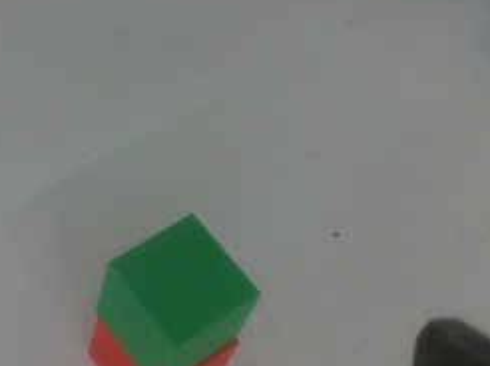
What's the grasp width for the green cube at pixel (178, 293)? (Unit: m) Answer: 0.067 m.
